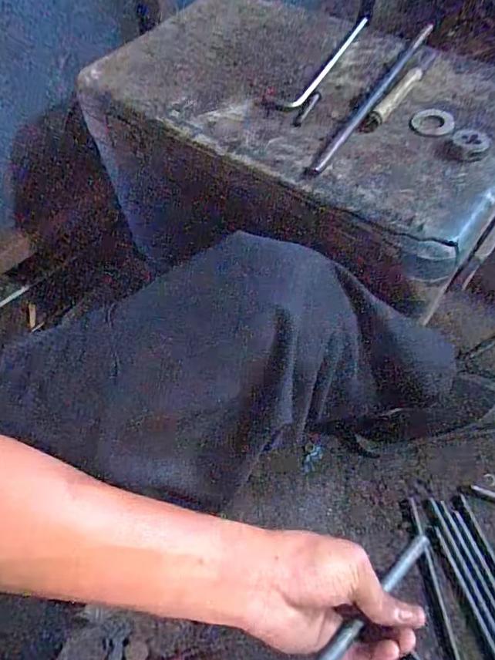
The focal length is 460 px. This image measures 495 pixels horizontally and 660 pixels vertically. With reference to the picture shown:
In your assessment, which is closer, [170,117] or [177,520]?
[177,520]

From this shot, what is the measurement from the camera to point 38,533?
0.844 ft

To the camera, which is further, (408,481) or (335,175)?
(408,481)

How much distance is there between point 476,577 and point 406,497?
0.405ft

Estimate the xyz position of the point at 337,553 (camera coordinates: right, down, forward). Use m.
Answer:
(0.058, 0.144, 0.295)

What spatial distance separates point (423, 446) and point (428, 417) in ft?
0.141

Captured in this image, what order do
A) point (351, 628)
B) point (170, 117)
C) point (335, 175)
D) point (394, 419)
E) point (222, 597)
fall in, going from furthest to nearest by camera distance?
point (394, 419) → point (170, 117) → point (335, 175) → point (351, 628) → point (222, 597)

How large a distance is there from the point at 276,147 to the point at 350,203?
0.104 metres

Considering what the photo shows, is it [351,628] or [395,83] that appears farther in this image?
[395,83]

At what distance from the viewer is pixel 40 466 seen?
27.3 cm

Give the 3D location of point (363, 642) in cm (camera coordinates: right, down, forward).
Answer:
(7.9, 21.2, 31.1)

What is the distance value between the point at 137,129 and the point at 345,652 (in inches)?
20.27

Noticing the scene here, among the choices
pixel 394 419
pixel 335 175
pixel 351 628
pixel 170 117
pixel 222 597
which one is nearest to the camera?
pixel 222 597

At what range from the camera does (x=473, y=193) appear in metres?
0.419

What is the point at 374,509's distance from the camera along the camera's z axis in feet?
2.133

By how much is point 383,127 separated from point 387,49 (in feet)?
0.458

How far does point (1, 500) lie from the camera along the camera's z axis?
25.5 centimetres

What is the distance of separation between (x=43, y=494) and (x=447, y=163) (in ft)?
1.440

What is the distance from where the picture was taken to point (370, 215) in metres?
0.410

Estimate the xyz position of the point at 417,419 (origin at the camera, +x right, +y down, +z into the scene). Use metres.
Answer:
(0.237, 0.124, 0.637)

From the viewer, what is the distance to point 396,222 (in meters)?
0.397

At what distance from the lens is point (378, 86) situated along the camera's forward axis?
488mm

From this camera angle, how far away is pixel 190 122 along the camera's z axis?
18.93 inches
